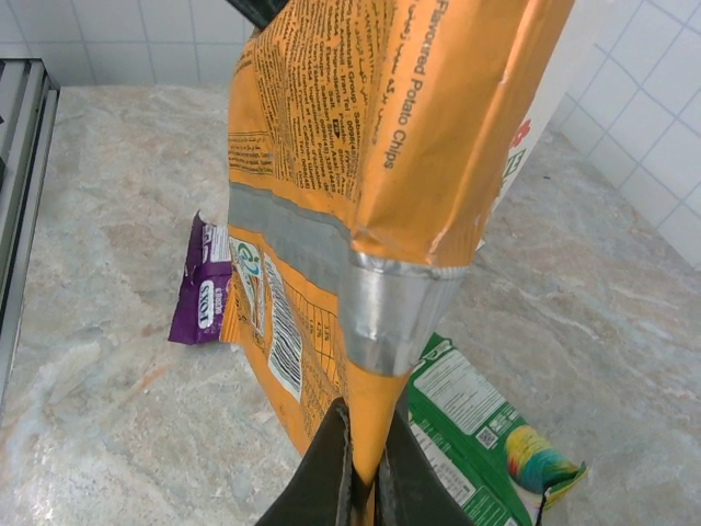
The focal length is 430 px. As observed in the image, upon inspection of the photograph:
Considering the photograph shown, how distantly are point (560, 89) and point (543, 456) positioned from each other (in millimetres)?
277

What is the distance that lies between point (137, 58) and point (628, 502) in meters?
0.768

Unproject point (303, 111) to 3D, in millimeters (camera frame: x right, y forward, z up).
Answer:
(-11, 92, 33)

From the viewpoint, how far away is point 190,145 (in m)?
0.515

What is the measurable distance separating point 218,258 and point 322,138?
0.317 metres

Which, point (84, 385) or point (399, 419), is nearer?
point (399, 419)

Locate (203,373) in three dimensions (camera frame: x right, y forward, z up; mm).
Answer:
(-121, 341, -87)

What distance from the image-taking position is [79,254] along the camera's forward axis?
1.288ft

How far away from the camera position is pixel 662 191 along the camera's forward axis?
1.844ft

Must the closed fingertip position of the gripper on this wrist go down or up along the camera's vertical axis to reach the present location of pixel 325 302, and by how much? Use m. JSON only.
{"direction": "up", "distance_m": 0.026}

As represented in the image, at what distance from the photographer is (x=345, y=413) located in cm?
8.4

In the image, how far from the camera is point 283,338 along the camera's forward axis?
0.141 m

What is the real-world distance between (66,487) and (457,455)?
0.861 feet

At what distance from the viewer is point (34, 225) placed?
40.6 cm

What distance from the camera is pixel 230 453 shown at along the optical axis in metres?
0.306

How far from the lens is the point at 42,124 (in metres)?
0.512

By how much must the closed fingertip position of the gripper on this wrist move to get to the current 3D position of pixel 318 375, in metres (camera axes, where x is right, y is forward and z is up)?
(-0.011, 0.015, 0.006)

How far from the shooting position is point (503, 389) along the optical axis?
37.1 centimetres

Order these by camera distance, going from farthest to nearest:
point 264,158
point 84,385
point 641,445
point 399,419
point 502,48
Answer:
point 641,445, point 84,385, point 264,158, point 399,419, point 502,48

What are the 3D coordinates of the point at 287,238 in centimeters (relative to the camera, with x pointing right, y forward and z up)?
(-1.8, 11.6, 0.7)

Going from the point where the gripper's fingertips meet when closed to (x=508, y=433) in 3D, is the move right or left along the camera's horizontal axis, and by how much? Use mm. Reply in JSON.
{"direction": "right", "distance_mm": 111}

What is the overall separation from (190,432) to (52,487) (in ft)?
0.287

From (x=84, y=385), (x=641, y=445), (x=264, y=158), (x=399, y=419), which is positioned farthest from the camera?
(x=641, y=445)

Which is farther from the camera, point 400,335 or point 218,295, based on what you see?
point 218,295

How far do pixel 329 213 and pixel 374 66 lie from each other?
3.1 cm

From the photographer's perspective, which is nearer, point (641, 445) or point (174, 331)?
point (174, 331)

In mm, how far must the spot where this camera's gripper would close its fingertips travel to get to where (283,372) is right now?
58
